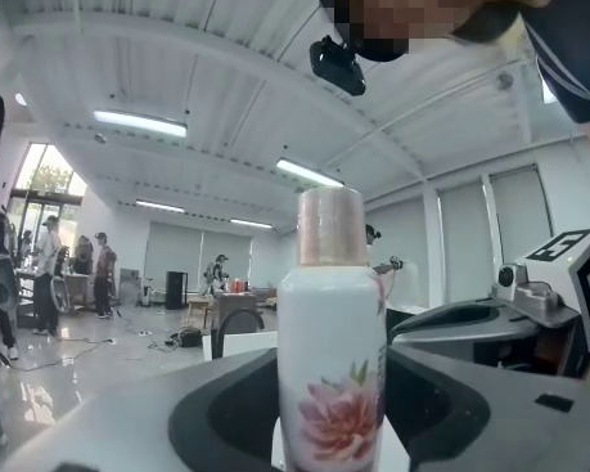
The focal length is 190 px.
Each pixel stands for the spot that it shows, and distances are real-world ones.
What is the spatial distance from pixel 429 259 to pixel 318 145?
263.0 centimetres

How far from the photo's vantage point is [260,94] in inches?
78.34

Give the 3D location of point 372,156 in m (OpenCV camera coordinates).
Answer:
(1.201, -1.311, 2.862)

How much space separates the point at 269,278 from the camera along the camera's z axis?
5466 mm

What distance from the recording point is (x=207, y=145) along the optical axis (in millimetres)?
2978

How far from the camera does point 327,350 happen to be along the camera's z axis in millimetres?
60

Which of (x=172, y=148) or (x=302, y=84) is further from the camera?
(x=172, y=148)

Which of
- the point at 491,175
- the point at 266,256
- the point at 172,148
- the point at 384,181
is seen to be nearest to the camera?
the point at 491,175

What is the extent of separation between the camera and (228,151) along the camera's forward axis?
10.191 ft

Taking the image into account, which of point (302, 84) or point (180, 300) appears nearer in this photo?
point (302, 84)

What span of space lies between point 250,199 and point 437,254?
4447mm

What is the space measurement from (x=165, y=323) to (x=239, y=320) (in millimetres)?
2431

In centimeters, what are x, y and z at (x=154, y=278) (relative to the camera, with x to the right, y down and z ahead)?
(-409.6, 114.6, 511.0)

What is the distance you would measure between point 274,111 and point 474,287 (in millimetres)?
3833

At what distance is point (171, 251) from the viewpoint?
17.592ft

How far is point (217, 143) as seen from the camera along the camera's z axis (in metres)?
2.907

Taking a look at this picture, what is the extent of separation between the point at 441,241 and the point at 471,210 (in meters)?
0.721

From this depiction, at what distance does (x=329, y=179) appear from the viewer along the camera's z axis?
10.097ft

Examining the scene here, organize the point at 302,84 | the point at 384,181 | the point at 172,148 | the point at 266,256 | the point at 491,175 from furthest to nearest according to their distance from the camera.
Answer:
the point at 266,256
the point at 384,181
the point at 172,148
the point at 491,175
the point at 302,84

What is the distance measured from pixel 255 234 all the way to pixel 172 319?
3.031m

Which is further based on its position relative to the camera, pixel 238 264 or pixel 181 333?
pixel 238 264

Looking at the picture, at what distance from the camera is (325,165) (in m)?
3.237

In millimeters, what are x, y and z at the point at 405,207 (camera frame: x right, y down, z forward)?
(2171, -599, 3451)
